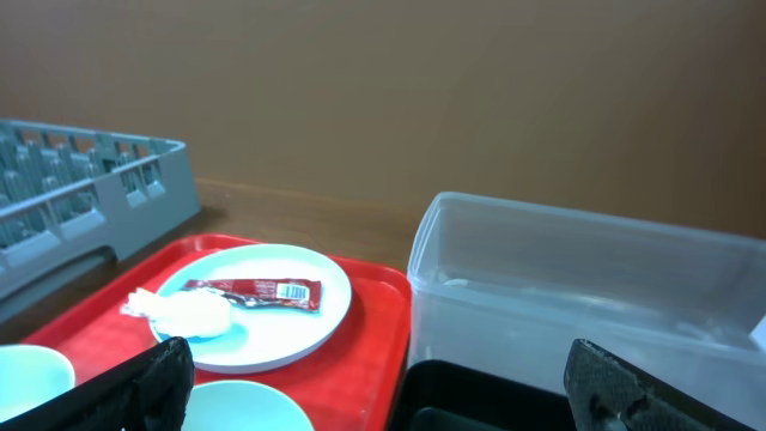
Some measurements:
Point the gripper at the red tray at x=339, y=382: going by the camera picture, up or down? down
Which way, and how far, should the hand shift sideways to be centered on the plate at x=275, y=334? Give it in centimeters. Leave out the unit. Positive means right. -9.5
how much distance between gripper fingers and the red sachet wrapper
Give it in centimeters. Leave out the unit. 31.5
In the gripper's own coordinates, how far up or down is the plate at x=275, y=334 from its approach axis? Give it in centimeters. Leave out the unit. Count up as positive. -17.2
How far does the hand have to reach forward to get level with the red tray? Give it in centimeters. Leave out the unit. 15.5
